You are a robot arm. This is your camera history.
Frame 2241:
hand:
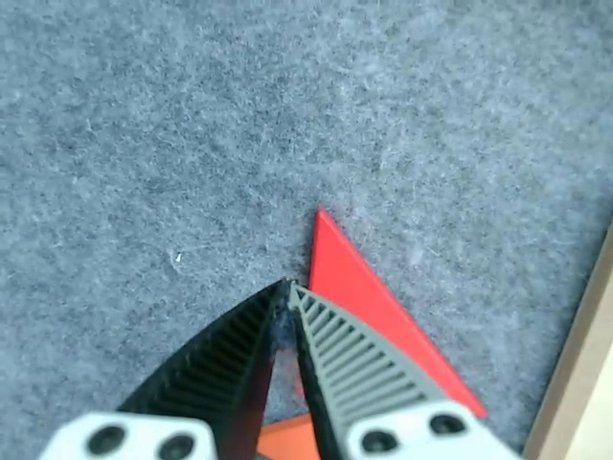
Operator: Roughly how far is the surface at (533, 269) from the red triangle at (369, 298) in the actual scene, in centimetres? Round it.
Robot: 6 centimeters.
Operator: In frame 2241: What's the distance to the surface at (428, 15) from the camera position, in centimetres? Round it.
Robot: 14 centimeters.
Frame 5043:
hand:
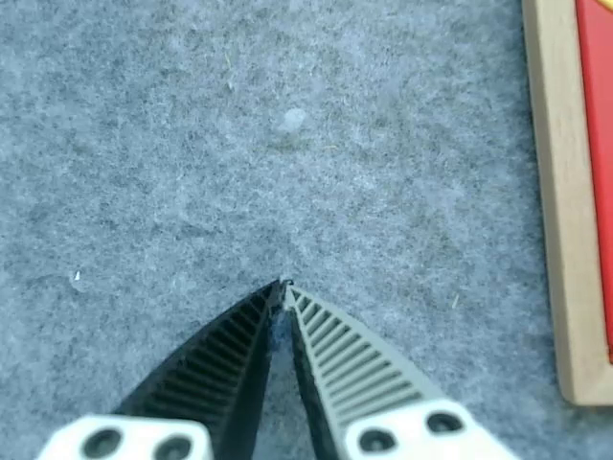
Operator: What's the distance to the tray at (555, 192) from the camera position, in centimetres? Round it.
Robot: 12 centimeters.
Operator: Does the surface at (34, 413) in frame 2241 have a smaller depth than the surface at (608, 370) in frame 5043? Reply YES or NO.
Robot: NO.
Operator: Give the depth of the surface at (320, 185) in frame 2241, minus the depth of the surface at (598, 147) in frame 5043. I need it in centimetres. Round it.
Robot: 4 centimeters.
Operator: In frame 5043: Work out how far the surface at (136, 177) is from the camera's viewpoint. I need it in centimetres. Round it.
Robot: 14 centimeters.
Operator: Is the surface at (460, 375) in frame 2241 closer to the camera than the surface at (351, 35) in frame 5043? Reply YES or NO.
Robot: NO.
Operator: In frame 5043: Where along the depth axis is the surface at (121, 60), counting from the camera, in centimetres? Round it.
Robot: 15 centimeters.
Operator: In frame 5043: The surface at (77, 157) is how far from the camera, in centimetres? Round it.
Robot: 15 centimeters.
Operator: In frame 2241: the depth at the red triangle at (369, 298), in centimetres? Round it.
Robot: 15 centimeters.
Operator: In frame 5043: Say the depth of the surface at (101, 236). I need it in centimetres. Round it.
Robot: 14 centimeters.
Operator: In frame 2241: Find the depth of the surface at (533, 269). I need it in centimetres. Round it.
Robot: 15 centimeters.
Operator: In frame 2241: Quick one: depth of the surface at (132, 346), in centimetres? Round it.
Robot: 16 centimeters.
